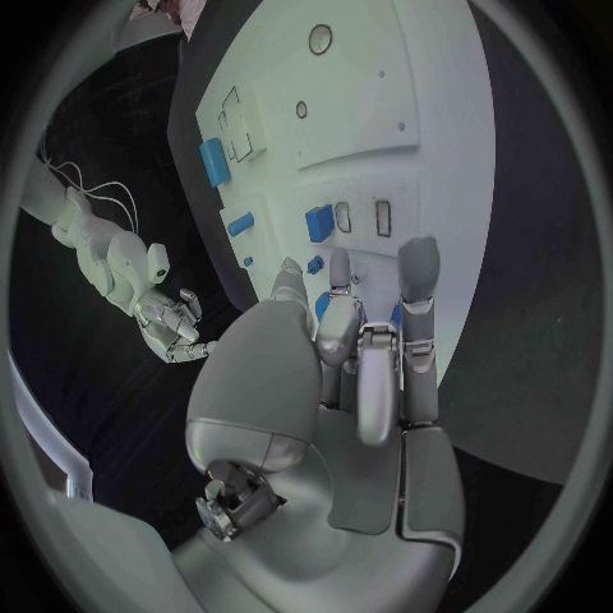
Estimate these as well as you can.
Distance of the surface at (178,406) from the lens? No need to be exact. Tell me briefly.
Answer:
Roughly 71 cm from the viewpoint.
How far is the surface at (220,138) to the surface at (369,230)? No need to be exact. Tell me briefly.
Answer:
Looks like 24 cm.
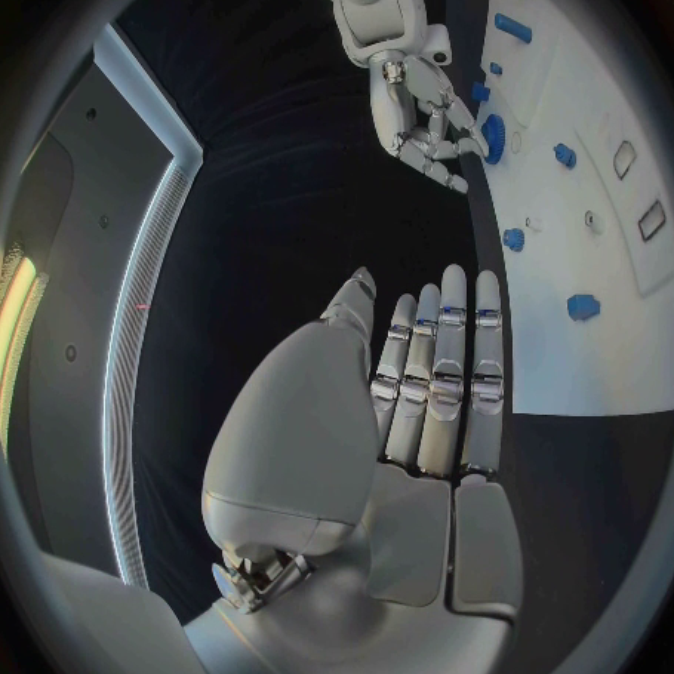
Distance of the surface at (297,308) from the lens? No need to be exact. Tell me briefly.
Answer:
Roughly 69 cm from the viewpoint.
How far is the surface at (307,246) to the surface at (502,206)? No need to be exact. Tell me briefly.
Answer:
Looks like 64 cm.
